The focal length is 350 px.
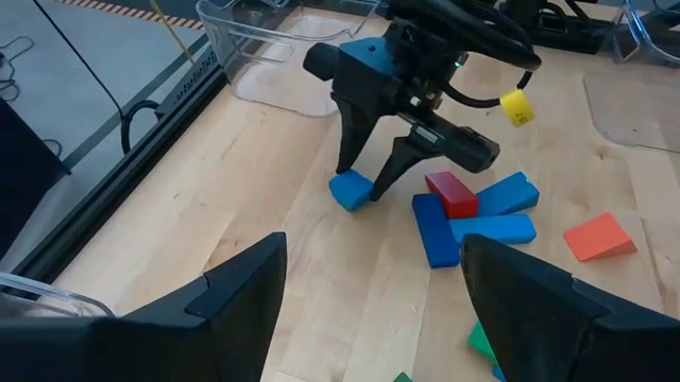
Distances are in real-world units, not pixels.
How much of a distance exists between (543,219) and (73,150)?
201.4 centimetres

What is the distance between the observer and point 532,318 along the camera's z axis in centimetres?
7.3

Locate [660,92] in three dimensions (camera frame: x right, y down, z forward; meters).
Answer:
(0.422, -0.136, 0.453)

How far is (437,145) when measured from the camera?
0.846ft

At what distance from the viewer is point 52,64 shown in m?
2.127

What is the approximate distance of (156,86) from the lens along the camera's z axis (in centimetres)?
196.1

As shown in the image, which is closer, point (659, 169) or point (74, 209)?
point (74, 209)

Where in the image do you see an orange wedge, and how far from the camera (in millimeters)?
[598,236], 300 millimeters

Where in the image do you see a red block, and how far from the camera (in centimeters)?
(452, 195), 32.2 centimeters

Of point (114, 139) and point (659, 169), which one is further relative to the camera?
point (114, 139)

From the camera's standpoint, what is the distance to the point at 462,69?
1.584 ft

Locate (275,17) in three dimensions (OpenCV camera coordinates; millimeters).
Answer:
(-109, -289, 557)

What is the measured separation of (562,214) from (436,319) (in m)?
0.174

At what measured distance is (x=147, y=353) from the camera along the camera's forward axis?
44 mm

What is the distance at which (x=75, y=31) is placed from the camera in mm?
2342

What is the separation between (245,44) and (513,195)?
32.9cm

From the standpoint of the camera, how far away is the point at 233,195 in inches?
13.61

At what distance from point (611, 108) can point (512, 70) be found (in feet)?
0.430

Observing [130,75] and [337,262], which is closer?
[337,262]
